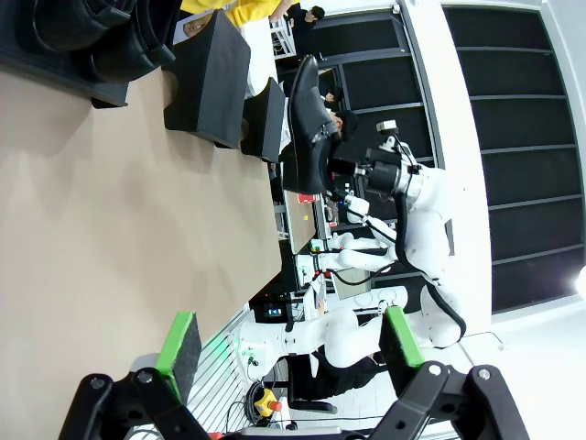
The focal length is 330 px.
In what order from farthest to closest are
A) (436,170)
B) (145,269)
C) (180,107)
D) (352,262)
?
(352,262) > (436,170) > (180,107) > (145,269)

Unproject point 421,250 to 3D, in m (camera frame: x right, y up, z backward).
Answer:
(0.264, -0.052, -0.642)

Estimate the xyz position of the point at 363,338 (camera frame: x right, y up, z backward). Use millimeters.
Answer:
(219, -350, -968)

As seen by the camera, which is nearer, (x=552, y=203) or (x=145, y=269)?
(x=145, y=269)

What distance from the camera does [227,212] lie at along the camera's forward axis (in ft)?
2.575

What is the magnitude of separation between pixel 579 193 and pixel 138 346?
5928mm

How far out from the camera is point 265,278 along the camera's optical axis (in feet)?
3.317

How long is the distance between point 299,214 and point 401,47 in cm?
386.8

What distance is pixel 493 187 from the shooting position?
424.0 centimetres

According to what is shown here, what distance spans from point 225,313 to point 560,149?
5.534 metres

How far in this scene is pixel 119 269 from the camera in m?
0.383

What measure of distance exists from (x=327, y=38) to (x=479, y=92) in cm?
260.1

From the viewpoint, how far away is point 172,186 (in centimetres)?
54.8

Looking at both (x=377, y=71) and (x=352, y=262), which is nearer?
(x=352, y=262)

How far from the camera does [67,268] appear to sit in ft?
0.968

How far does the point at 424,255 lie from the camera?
25.20 inches

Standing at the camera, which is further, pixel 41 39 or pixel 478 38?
pixel 478 38

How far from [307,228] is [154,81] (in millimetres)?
2335

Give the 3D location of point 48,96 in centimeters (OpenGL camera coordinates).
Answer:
(-26.7, 14.1, -27.5)

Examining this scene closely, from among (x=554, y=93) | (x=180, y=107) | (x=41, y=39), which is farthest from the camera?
(x=554, y=93)

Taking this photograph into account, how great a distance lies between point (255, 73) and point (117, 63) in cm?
113.7

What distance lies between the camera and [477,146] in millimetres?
4241

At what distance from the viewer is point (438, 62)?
425.0 centimetres
